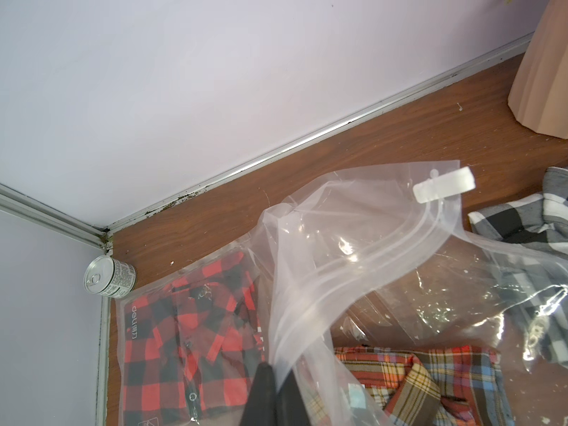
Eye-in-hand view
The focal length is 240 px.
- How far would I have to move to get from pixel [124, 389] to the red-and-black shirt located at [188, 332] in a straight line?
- about 5.8 inches
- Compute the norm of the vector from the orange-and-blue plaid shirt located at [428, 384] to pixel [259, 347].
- about 9.3 inches
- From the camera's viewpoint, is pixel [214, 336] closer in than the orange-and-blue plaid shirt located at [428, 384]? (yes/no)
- no
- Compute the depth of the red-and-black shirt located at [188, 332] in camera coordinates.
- about 16.4 inches
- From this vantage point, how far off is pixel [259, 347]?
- about 15.0 inches
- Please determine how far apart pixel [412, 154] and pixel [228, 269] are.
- about 15.8 inches
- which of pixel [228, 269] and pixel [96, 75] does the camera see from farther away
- pixel [228, 269]
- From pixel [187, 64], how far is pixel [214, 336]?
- about 16.3 inches
